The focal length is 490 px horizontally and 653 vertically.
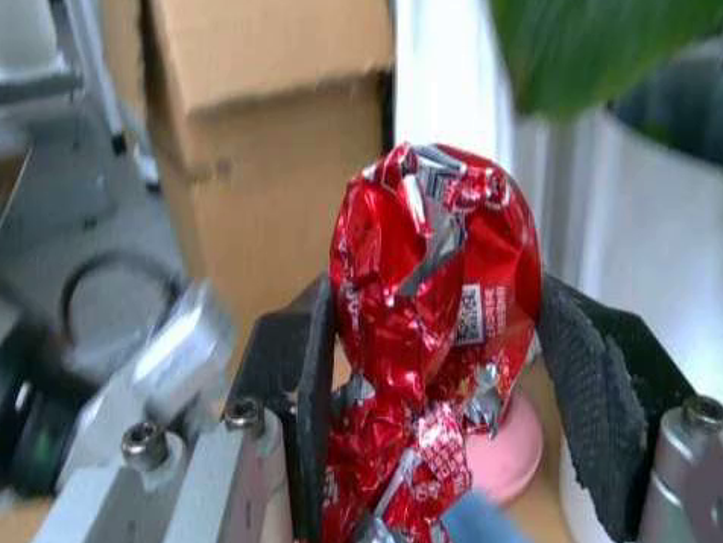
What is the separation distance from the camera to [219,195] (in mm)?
786

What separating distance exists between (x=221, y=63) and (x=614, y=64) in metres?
0.565

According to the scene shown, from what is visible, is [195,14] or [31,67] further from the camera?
[31,67]

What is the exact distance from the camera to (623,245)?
0.464 m

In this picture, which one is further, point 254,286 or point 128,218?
point 128,218

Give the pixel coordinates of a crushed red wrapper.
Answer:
(429,286)

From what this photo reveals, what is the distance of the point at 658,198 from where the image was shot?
41.2cm

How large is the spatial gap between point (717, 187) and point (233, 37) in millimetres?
593

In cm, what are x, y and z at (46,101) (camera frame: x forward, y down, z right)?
(233.5, -58.9, -146.2)

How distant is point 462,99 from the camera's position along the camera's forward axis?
2.230ft

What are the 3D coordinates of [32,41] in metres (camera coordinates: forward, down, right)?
(2.490, -0.844, -1.619)

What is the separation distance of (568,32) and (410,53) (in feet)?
1.468

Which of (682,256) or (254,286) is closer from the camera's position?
(682,256)

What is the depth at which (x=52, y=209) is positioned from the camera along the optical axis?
152.4 cm

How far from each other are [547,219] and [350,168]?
13.56 inches

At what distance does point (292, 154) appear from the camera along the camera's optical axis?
0.817 meters

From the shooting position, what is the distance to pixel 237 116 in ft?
2.495

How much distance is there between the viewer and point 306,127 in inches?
32.05
